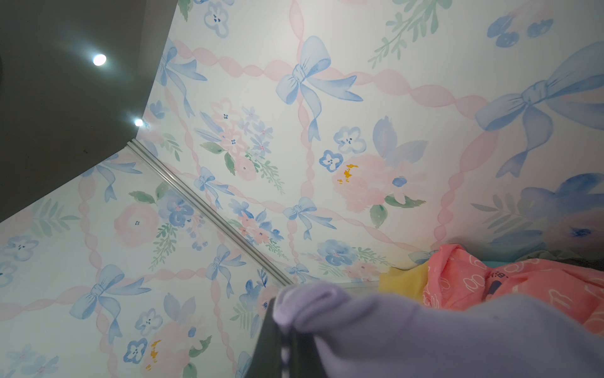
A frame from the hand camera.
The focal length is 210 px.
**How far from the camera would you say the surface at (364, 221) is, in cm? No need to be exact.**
about 63 cm

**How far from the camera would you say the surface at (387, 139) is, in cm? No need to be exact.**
about 46 cm

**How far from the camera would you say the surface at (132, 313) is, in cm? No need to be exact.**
about 67 cm

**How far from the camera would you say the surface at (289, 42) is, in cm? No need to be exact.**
about 42 cm

